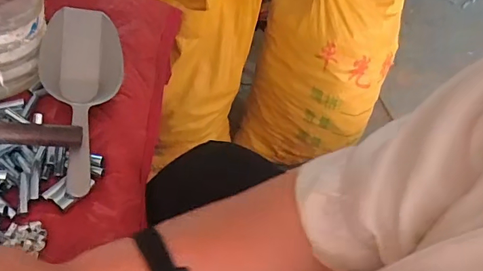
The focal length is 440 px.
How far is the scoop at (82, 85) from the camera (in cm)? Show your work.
Opposite edges: (81, 8), (81, 197)
Physical size ≈ 25.0 cm
Size in the image = 197 - 8 = 189 px
Depth = focal length × physical size / size in the image = 440 × 25.0 / 189 = 58.2 cm
